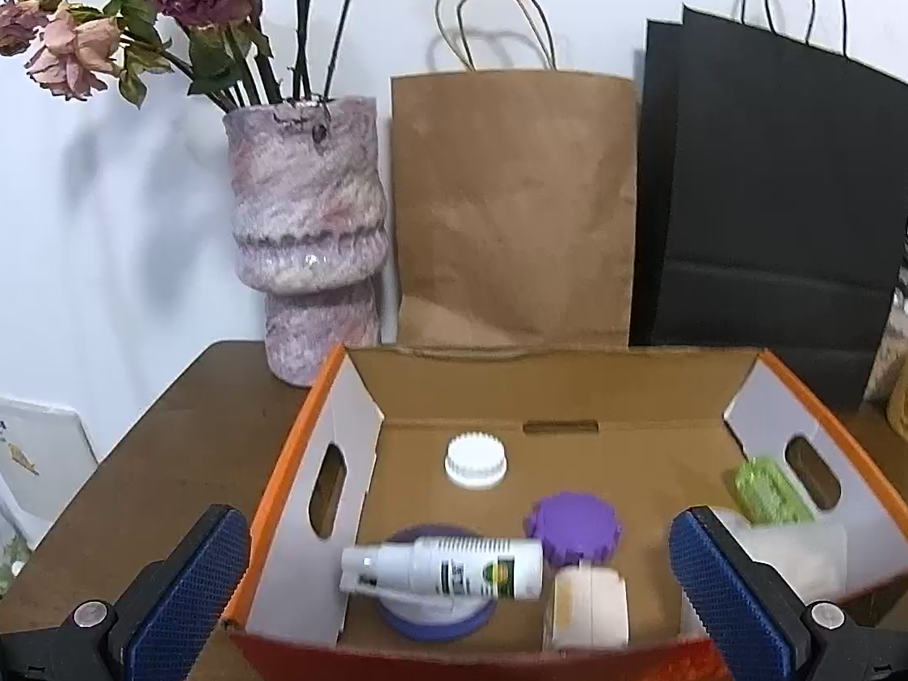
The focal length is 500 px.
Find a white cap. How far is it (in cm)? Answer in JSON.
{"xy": [477, 461], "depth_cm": 31.4}
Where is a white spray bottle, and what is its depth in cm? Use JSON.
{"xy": [441, 570], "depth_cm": 20.9}
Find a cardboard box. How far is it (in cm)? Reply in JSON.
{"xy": [461, 674], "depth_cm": 14.7}
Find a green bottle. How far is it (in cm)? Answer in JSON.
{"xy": [768, 492], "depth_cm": 26.1}
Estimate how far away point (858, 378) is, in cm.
36.3
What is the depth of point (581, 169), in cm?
36.2
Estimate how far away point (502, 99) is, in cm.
35.1
